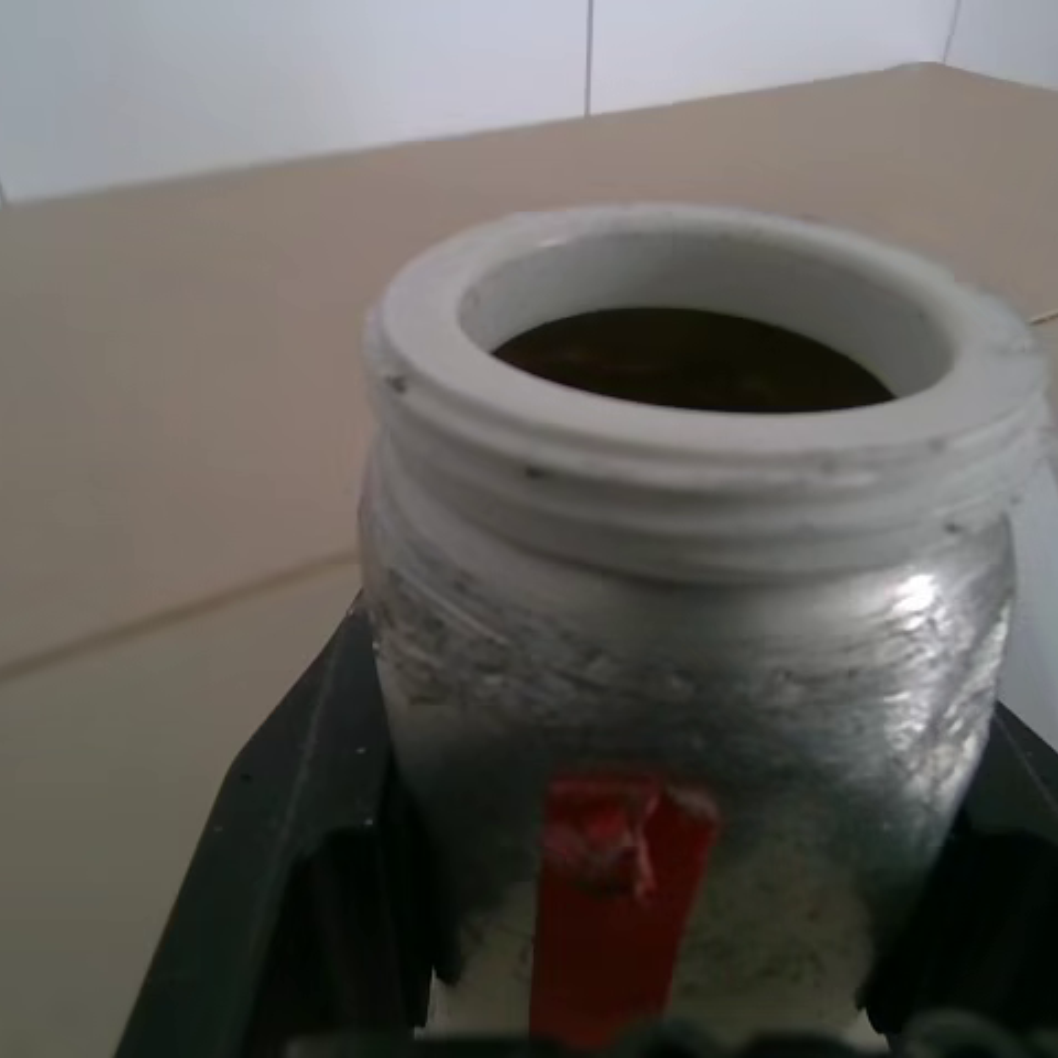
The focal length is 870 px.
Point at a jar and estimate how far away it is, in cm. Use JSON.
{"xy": [748, 607], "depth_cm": 5.1}
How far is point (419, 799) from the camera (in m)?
0.062
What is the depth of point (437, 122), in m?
0.613
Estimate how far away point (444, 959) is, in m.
0.069
